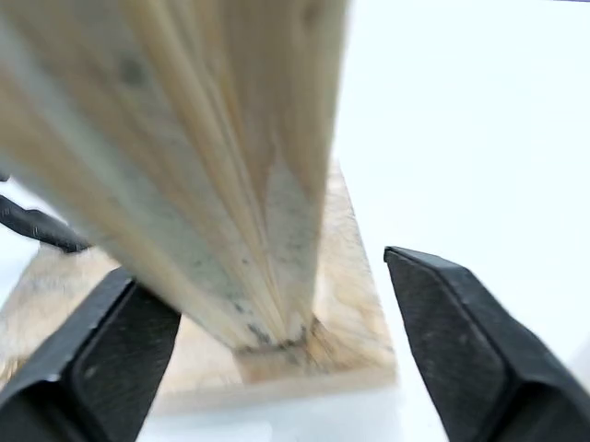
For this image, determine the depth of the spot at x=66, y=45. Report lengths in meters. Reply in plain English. Roughly 0.035 m from the viewpoint.
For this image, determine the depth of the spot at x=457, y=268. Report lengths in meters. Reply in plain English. Roughly 0.070 m from the viewpoint.
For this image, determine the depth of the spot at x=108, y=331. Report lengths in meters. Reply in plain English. Roughly 0.057 m from the viewpoint.
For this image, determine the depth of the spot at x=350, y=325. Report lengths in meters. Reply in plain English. Roughly 0.117 m from the viewpoint.
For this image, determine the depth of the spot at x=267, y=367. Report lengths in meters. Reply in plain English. Roughly 0.114 m from the viewpoint.
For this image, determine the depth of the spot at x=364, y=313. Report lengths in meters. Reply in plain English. Roughly 0.119 m from the viewpoint.
